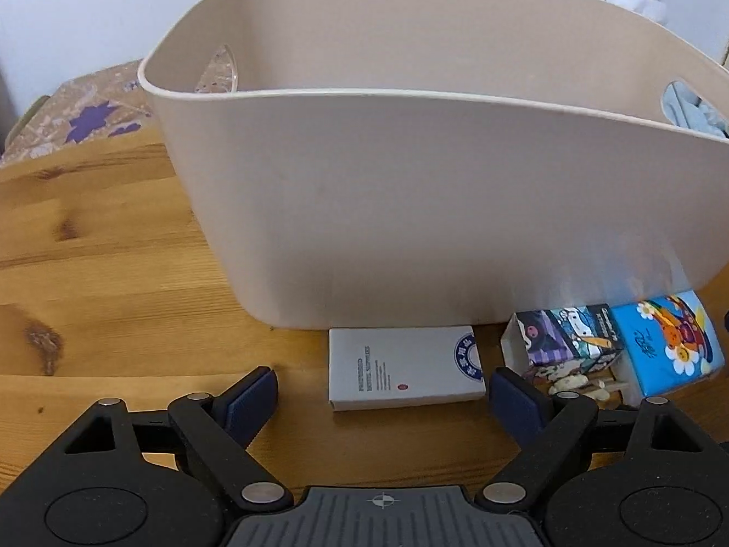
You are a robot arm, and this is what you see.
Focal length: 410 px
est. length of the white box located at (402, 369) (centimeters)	6
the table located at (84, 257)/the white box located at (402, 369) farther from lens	table
